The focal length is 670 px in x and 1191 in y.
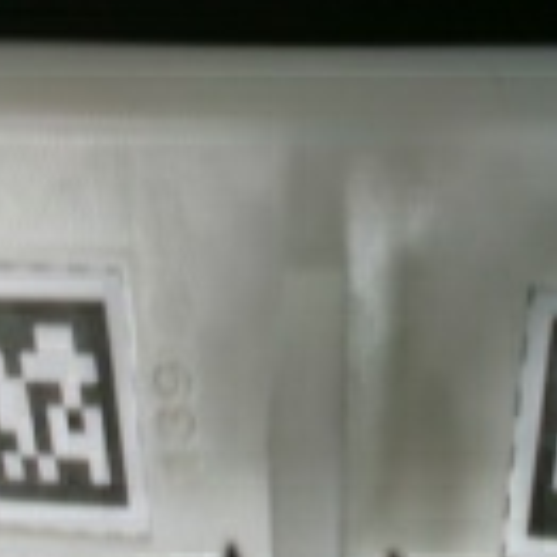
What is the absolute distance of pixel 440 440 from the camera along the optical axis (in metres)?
0.08

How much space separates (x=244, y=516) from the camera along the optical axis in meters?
0.08

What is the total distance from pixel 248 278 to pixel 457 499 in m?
0.03

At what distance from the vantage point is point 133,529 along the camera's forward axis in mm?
91

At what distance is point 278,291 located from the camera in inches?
3.10

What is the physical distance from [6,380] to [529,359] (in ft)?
0.22

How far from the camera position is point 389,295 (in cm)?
7.2

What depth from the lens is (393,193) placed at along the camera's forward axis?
0.07m

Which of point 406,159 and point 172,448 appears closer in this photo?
point 406,159

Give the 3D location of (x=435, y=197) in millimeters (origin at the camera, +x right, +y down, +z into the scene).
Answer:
(16, -5, 68)

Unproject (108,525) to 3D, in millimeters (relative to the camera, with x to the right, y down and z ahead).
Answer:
(-23, 19, 93)

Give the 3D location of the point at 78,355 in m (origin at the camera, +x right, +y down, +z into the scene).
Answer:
(-0.026, 0.006, 0.088)

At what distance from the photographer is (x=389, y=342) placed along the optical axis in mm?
73

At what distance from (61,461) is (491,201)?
0.199 feet

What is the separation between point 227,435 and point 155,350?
0.01m

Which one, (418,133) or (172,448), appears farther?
(172,448)

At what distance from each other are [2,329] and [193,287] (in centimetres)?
2.6

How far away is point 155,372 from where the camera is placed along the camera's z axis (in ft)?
0.29

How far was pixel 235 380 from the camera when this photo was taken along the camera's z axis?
8.5 centimetres
